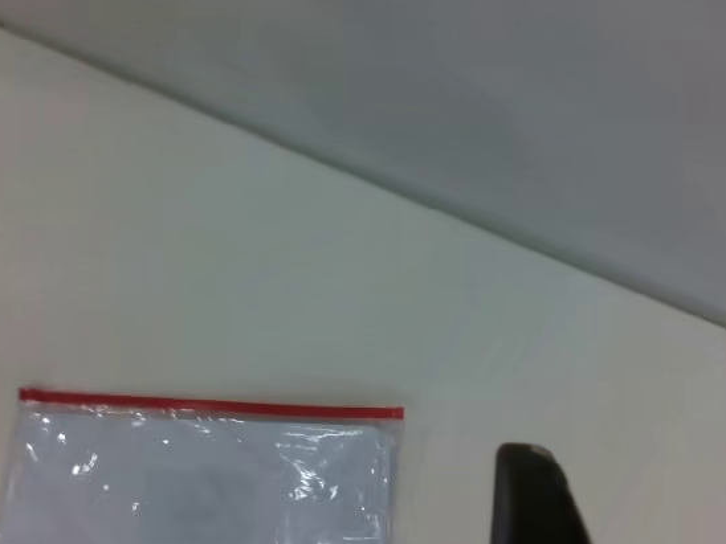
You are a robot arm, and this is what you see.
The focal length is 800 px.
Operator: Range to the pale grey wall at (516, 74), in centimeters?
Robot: Around 52.6 cm.
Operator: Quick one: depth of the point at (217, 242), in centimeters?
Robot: Around 72.6 cm.
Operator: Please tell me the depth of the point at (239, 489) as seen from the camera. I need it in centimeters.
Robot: Around 64.5 cm.
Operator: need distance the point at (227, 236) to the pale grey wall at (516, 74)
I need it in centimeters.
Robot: Around 31.5 cm.
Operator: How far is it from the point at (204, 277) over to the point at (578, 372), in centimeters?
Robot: Around 33.1 cm.
